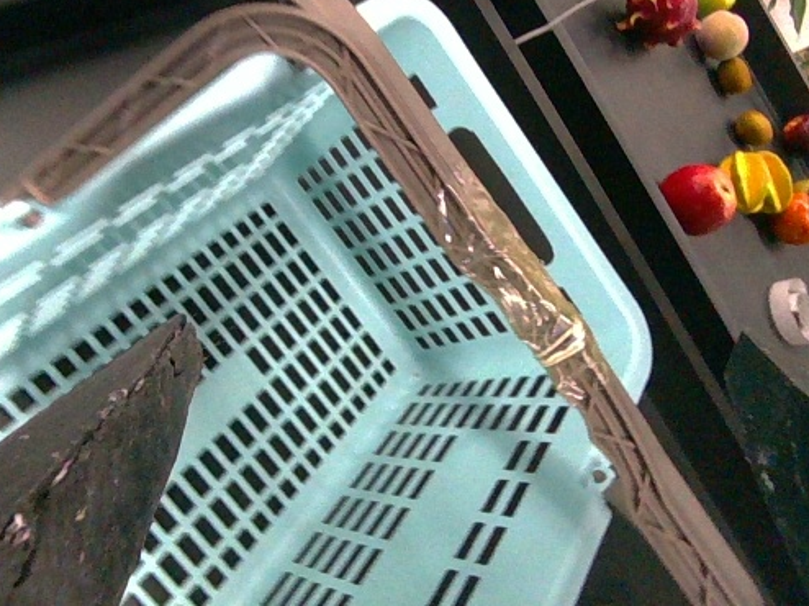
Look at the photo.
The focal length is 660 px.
**Which way, and how far, should the hand shift sideways to be centered on the taped handle @ (503, 253), in inches?**
About 0.8 inches right, I think.

**Is the taped handle @ (503, 253) still farther away than 2 inches along the line the tool tip is pointing?**
Yes.

